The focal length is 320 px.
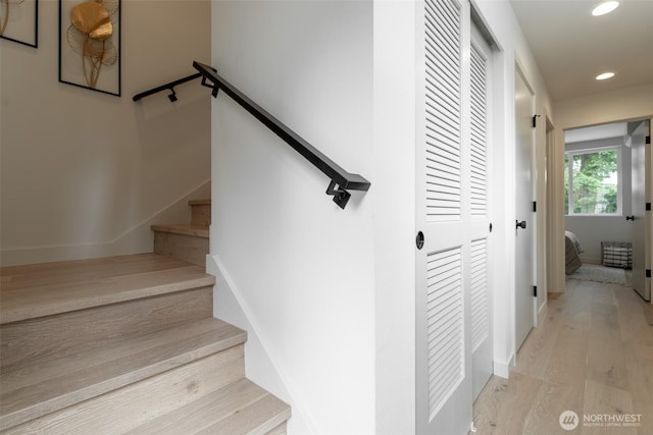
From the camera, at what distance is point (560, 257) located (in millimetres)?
3822

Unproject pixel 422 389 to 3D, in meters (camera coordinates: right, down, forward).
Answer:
(0.32, 0.57, 1.06)

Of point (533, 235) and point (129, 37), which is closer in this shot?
point (129, 37)

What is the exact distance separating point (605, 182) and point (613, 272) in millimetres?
2079

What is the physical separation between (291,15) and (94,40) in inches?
65.5

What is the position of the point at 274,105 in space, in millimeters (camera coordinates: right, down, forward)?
(-186, -405, 1148)

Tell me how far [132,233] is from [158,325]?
120cm

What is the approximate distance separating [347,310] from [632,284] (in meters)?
5.11

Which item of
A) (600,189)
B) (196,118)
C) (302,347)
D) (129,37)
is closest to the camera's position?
(302,347)

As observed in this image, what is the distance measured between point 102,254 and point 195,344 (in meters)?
1.36

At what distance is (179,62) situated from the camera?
2.42 metres

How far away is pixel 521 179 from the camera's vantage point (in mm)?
2279

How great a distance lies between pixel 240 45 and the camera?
4.26 feet

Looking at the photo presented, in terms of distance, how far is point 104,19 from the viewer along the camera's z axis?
199cm

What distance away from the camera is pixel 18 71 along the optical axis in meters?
1.74

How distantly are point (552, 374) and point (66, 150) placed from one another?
10.6 feet

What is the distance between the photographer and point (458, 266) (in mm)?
1378

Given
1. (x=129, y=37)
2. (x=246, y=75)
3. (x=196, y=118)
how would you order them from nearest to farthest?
(x=246, y=75) → (x=129, y=37) → (x=196, y=118)

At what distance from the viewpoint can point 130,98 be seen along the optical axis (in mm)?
2166

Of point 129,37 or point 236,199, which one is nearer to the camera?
point 236,199

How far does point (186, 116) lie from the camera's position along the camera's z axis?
8.12 feet

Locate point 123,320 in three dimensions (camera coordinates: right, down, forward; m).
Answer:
(-0.73, 0.37, 1.15)
